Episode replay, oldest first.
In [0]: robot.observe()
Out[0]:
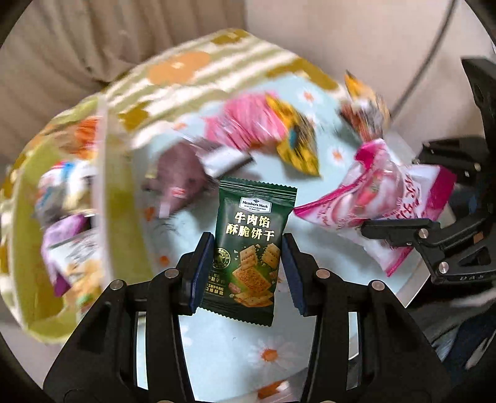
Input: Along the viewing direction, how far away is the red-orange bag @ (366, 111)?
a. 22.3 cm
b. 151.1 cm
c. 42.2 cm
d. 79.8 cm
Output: a. 22.3 cm
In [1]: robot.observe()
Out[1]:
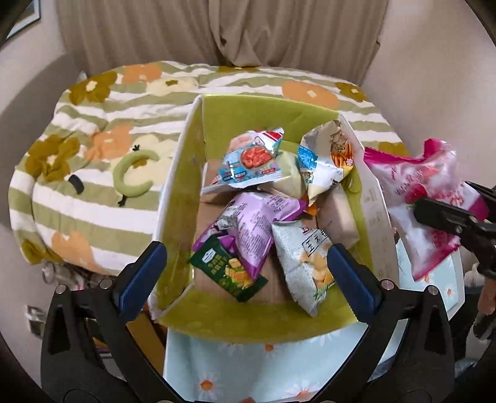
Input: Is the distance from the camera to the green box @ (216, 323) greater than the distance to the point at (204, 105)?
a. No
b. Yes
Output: a. No
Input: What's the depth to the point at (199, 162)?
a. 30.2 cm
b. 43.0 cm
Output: a. 30.2 cm
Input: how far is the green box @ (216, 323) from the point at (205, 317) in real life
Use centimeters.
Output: 1.4 cm
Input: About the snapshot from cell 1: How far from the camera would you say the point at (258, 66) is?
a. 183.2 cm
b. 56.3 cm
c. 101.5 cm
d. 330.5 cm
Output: c. 101.5 cm
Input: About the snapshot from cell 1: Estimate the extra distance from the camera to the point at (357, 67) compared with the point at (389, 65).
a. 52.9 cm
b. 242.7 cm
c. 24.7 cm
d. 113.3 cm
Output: c. 24.7 cm
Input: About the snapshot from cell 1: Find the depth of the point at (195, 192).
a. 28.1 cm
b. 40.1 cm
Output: a. 28.1 cm
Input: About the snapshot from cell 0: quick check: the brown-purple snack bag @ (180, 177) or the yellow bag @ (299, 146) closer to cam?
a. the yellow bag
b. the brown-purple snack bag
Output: b. the brown-purple snack bag
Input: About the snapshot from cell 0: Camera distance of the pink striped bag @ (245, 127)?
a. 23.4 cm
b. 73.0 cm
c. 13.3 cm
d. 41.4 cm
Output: a. 23.4 cm
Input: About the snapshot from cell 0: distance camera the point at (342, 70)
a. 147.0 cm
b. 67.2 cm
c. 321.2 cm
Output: b. 67.2 cm
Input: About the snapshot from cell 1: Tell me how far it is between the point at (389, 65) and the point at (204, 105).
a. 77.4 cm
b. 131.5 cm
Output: b. 131.5 cm
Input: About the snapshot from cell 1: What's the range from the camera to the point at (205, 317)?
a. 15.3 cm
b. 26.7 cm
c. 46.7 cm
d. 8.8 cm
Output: a. 15.3 cm
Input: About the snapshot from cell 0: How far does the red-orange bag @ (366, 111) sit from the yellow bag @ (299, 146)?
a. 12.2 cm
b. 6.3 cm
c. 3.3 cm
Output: a. 12.2 cm
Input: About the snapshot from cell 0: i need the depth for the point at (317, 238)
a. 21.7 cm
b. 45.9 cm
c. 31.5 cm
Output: a. 21.7 cm
